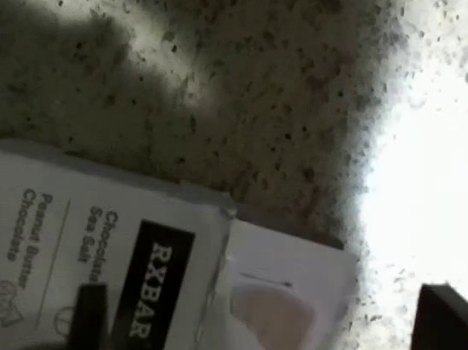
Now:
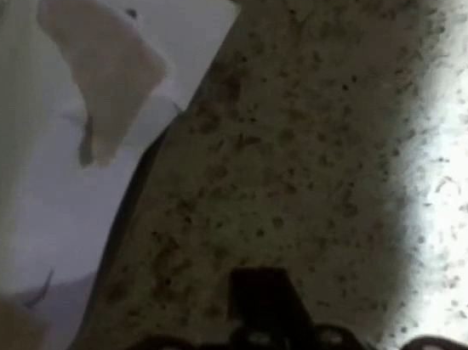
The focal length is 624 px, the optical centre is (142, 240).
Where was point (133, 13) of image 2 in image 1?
[288, 284]
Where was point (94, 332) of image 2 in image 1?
out of view
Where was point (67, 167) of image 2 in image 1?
out of view
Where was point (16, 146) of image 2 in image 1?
out of view
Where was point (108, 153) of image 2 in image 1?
out of view
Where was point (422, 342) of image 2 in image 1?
on the gripper
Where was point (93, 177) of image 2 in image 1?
out of view
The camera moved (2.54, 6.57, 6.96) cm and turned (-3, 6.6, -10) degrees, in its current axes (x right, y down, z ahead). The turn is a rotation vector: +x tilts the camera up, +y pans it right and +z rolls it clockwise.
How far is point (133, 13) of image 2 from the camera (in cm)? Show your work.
Match in image 1: (288, 284)
Lens distortion: small
Without the rotation = (288, 284) rotated by (3, -6.6, 10) degrees = (207, 269)
Parallax in y = 269 − 13 = 256 px
Pixels from centre = 269 − 240 = 29 px
Depth = (focal length × move down − pixels from centre × move ahead) ÷ parallax = (624 × 6.57 − 29 × 6.96) ÷ 256 = (4099.68 − 201.84) ÷ 256 = 3897.84 ÷ 256 = 15.2 cm
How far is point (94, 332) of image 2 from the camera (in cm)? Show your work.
Match in image 1: out of view, so can't triangulate
Estimated depth ≈ 21.6 cm
